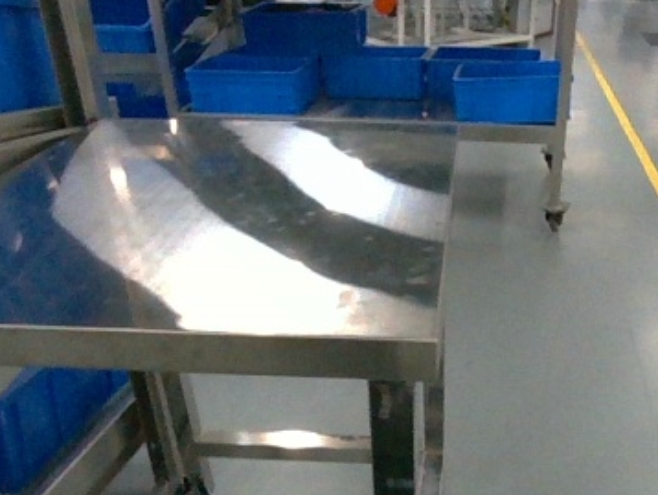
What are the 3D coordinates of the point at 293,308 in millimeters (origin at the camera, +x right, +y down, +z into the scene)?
(-28, 50, 607)

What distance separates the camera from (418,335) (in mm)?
552

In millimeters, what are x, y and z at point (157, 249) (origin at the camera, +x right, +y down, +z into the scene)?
(-160, 4, 736)

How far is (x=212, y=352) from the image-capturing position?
578 mm

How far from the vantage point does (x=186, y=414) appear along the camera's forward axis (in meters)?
1.364

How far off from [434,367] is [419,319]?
45 millimetres

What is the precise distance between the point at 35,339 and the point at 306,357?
0.213 metres

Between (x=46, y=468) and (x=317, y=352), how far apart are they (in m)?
0.834

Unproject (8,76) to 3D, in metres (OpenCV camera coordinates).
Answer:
(-0.432, -0.229, 1.118)

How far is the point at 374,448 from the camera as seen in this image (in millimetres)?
604

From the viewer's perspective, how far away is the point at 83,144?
3.553 feet

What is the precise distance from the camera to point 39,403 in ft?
4.029

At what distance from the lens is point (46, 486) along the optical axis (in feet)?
3.773

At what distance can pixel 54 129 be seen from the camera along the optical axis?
45.78 inches

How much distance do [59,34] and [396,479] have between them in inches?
32.43

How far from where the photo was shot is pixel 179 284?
2.171ft
